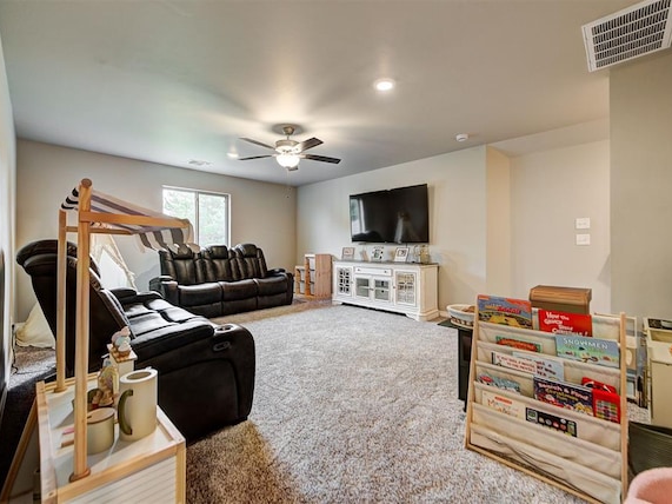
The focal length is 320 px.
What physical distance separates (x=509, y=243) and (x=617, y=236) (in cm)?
236

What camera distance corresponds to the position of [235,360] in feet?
6.12

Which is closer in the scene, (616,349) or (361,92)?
(616,349)

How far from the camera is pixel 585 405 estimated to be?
4.57ft

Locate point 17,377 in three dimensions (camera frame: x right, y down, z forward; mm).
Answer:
(-2623, 1032, 2626)

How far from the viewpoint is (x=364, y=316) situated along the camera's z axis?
4747 millimetres

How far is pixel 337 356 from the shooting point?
10.0 ft

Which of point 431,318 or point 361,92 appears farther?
point 431,318

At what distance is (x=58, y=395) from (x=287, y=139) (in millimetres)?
3245

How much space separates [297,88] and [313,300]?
13.3 feet

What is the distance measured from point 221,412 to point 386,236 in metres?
4.09

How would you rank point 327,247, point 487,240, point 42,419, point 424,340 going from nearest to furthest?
point 42,419 < point 424,340 < point 487,240 < point 327,247

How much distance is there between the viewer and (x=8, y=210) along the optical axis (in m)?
2.97

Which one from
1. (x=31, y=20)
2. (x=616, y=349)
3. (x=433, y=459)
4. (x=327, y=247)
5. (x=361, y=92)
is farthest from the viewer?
(x=327, y=247)

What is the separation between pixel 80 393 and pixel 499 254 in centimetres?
482

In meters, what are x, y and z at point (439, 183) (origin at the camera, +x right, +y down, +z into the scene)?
(1.58, -1.05, 4.81)

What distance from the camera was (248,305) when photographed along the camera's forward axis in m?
5.09

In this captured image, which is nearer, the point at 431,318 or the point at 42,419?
the point at 42,419

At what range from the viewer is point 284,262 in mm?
7121

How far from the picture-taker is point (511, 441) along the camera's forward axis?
5.11 ft

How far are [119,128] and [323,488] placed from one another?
4.13m

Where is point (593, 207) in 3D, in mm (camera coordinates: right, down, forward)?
(3258, -557, 3984)

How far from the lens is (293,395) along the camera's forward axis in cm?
229
